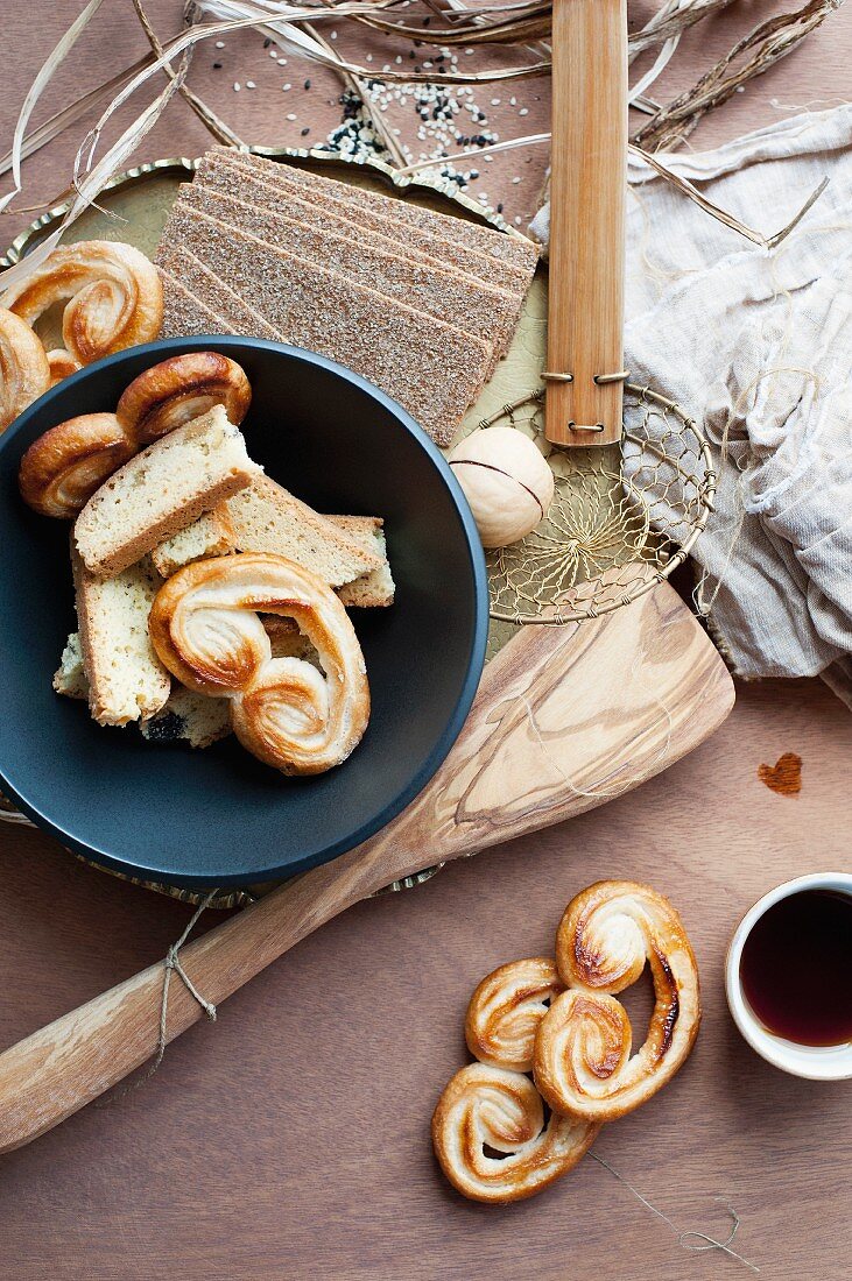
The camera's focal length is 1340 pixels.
In the real world, how wide is the golden palmier cookie at (603,1020), in cm? Number only. 5.4
So how far away from us is the gold wire mesh sieve in this picture, in cm? Number only. 51.5
Along the viewing direction, how far away is the golden palmier cookie at (603,1020), in cm? Number only. 50.9
